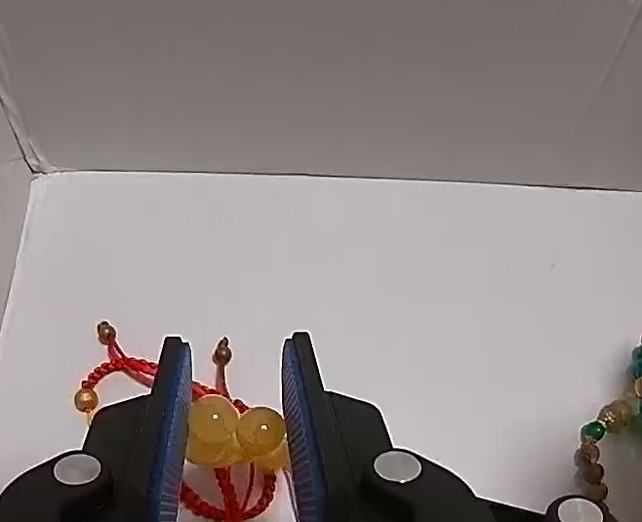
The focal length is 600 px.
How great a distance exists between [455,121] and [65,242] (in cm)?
16.3

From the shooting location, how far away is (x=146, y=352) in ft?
0.685

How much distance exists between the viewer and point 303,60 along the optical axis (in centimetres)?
19.9

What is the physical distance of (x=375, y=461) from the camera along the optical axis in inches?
3.13

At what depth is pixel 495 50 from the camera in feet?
0.653

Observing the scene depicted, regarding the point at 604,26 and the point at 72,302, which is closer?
the point at 604,26

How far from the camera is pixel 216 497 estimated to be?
0.601ft

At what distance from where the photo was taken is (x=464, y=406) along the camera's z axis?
216mm

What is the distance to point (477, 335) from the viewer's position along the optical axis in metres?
0.231

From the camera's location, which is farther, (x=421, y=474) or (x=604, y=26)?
(x=604, y=26)

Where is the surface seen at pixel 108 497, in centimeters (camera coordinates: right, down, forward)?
(-2.7, 3.2, 7.2)

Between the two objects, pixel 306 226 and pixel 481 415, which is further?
pixel 306 226

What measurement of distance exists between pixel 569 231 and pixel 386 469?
0.217 metres

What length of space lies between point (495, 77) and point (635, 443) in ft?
0.511

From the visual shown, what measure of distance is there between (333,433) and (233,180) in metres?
0.175

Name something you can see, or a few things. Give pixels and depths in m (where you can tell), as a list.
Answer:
- amber bead string [239,429]
- open white box [337,63]: 0.201 m

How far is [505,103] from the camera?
0.731ft

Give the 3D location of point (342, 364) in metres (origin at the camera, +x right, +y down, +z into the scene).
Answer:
(0.008, 0.038, 0.218)
